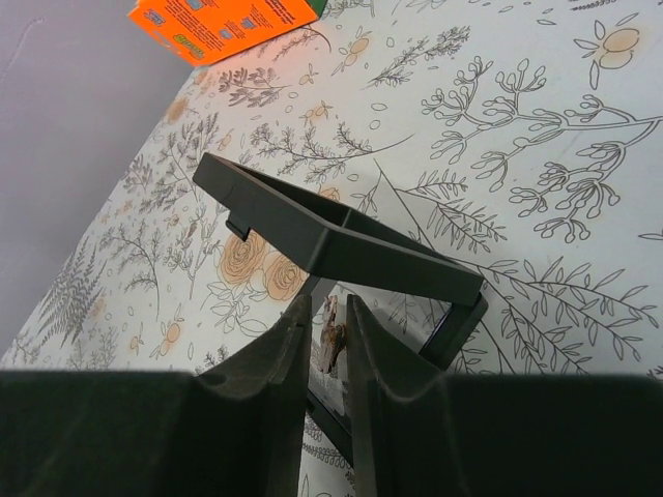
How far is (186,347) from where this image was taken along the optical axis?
8.83 inches

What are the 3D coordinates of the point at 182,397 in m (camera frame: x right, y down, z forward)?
(-0.012, 0.012, 0.033)

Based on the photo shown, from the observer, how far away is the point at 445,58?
0.192 metres

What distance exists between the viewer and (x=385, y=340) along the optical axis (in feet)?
0.331

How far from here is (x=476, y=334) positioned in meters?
0.133

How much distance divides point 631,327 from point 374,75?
0.564ft

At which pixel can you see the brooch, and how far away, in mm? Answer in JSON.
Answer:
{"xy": [333, 342], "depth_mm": 150}

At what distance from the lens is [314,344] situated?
17.0 cm

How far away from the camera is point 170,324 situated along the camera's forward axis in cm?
24.4

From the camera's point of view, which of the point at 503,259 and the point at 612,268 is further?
the point at 503,259

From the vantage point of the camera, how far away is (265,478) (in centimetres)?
6.2

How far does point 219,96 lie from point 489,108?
0.792 ft

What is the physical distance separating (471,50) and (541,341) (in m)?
0.135

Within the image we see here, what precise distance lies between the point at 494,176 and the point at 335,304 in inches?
3.14

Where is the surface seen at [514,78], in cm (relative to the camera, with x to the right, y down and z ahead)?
(7.4, -7.1, 16.4)

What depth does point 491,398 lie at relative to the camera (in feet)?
0.107

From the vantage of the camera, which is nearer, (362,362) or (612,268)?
(362,362)
